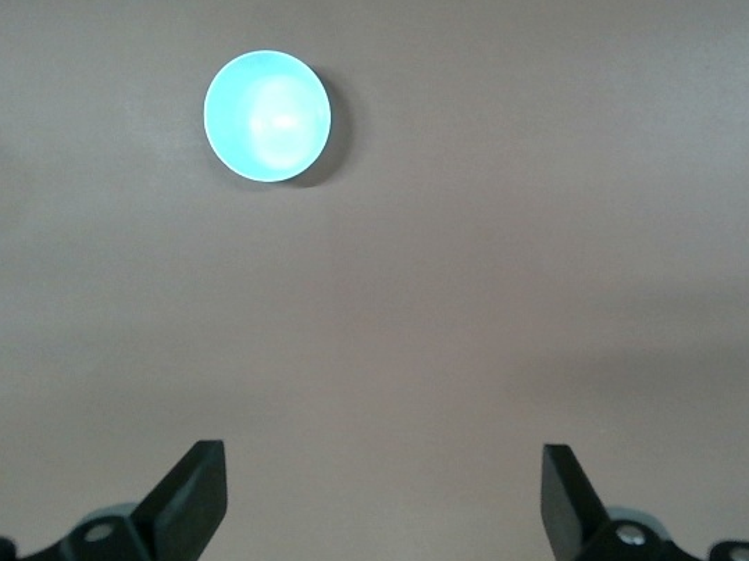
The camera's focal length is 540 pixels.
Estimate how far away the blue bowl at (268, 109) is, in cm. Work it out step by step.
Actual span ≈ 12.0 cm
Opposite edges: (267, 52), (267, 181)
Span in pixels = 181 − 52 = 129 px
Depth = focal length × actual span / span in pixels = 540 × 12.0 / 129 = 50.2 cm
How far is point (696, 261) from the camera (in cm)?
54.4
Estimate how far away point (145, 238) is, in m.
0.560
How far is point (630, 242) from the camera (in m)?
0.544
